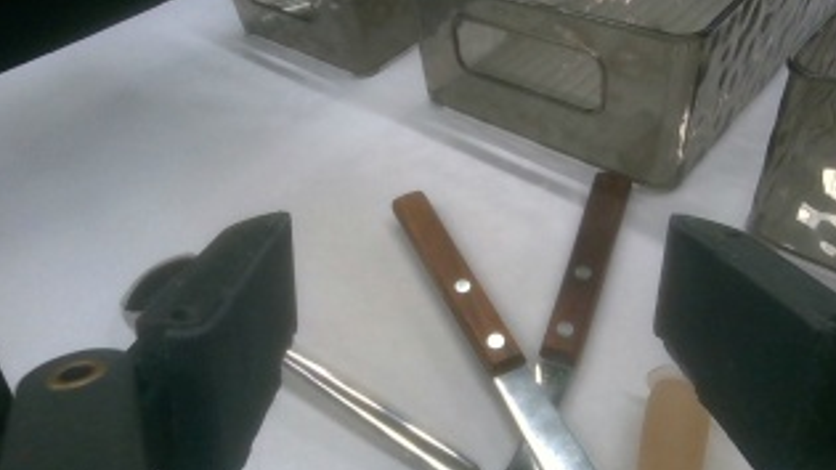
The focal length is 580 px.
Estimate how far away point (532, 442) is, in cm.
17.9
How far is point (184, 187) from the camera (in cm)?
31.6
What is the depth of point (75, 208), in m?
0.32
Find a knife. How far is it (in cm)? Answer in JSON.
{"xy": [556, 463], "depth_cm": 17.4}
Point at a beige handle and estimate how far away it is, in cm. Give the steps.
Pixel: (675, 418)
Edges: (640, 447), (702, 458)
Size in pixels = sqrt((702 - 640)^2 + (458 - 447)^2) = 63 px
Physical size: about 1.7 cm
Depth = focal length * physical size / size in pixels = 580 * 1.7 / 63 = 15.7 cm
